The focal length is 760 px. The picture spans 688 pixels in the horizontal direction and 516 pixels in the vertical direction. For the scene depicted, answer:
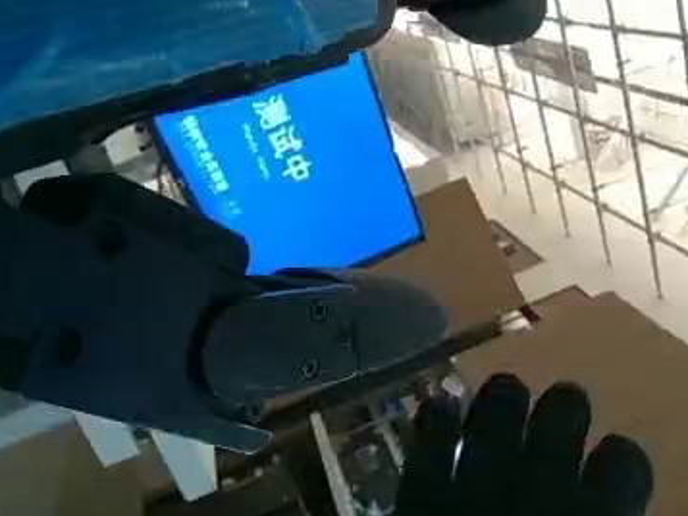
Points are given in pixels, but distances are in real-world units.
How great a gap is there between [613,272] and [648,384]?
3.842 ft

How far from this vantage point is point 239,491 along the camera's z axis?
3.31 m

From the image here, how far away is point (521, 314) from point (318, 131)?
285.4 cm

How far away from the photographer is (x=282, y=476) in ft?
10.97

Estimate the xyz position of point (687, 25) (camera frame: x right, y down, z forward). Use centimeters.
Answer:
(158.9, -107.7, 337.2)

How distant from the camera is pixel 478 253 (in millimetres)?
3890

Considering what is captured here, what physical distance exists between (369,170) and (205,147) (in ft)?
0.89

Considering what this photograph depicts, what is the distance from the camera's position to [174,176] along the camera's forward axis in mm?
1240

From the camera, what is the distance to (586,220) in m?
4.65

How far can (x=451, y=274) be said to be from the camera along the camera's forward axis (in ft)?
12.60

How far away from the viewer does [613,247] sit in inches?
175.44

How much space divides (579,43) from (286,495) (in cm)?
300.7

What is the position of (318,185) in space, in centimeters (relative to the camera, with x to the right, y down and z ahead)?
(-4.0, -12.2, 127.9)

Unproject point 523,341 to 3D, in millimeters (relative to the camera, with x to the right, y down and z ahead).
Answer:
(887, 413, 3684)

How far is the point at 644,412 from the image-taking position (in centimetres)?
308.5

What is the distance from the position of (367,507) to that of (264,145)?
91.52 inches

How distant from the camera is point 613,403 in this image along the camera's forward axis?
317.4cm
